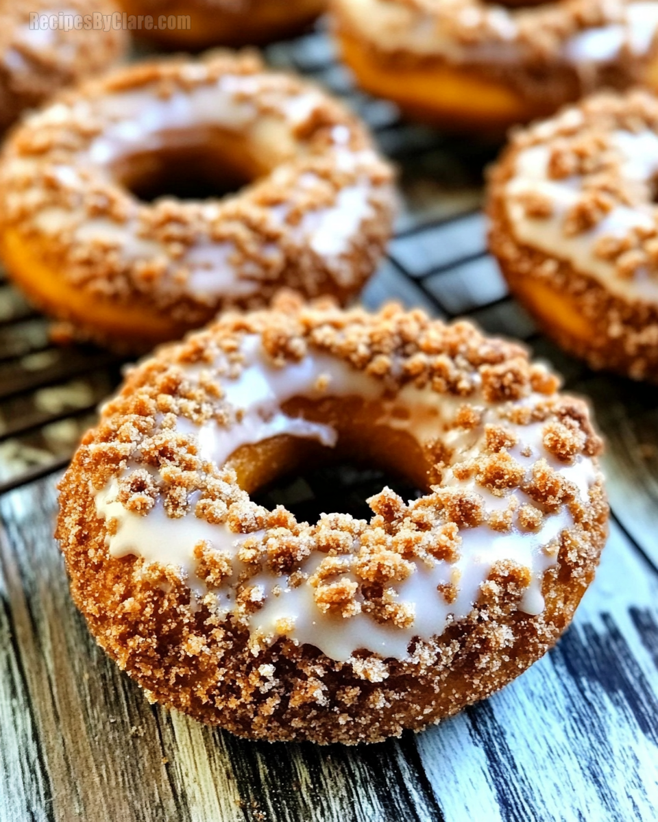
Question: Need depth of the glazed donut @ (336,572) from the camera. [inches] Number only.
Answer: 8.7

Question: From this photo, how wide is the glazed donut @ (336,572) in inches? Number only.
Answer: 3.5

